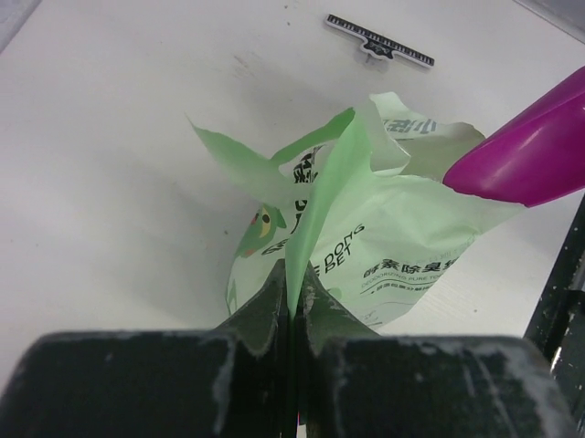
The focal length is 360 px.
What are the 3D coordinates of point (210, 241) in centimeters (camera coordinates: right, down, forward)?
(-9.9, 2.6, 40.3)

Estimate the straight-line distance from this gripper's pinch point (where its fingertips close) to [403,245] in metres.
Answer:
0.068

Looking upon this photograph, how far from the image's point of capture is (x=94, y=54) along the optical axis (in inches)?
16.18

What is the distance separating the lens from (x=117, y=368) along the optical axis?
0.032m

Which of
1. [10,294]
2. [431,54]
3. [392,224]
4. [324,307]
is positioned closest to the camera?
[324,307]

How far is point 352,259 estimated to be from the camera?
182 millimetres

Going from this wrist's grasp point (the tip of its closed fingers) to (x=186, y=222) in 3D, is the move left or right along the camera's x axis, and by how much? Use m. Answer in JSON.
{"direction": "left", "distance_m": 0.123}

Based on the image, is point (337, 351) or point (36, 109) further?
point (36, 109)

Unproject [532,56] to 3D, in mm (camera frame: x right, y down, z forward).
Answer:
(317, -220, 477)

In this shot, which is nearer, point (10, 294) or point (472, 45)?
point (10, 294)

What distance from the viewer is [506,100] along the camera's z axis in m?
0.465

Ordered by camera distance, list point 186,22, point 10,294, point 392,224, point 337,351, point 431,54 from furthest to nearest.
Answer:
point 431,54 → point 186,22 → point 10,294 → point 392,224 → point 337,351

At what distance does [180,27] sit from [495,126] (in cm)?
41.5

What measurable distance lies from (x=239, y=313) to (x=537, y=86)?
549 mm

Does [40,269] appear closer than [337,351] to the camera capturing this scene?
No

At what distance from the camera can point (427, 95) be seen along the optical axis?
17.81 inches

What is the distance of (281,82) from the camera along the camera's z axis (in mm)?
433

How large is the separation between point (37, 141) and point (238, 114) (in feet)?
0.739

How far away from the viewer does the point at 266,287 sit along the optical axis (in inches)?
4.23

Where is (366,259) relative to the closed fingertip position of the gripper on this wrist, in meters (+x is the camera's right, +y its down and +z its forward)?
(0.039, 0.002, 0.038)

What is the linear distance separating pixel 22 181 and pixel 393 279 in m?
0.408

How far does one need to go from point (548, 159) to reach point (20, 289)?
47.9cm

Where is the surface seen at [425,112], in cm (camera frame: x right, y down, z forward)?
(16.1, -13.4, 44.9)

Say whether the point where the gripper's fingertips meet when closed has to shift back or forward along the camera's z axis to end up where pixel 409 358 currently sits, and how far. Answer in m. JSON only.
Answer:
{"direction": "back", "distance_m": 0.117}

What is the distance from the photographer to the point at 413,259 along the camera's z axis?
195mm

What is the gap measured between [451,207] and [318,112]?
0.930 feet

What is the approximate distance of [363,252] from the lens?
7.17 inches
